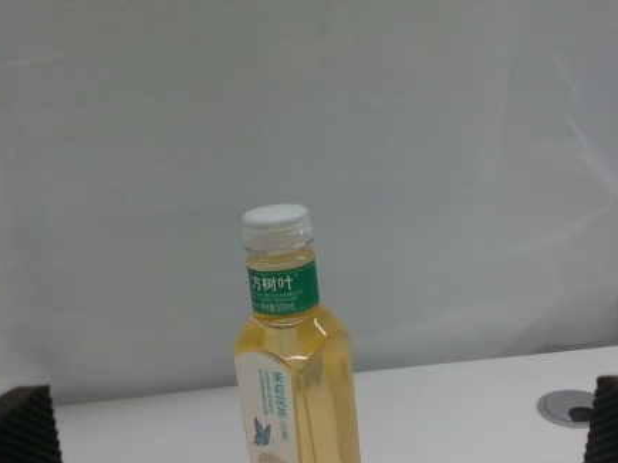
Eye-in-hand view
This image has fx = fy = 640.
Aligning the TCP with the bottle near (291, 352) requires a shift to the left.
From the lens, the bottle near (291, 352) is about 35.5 centimetres away.
Horizontally, the small grey round grommet near (566, 405) is offset from the gripper to the right.
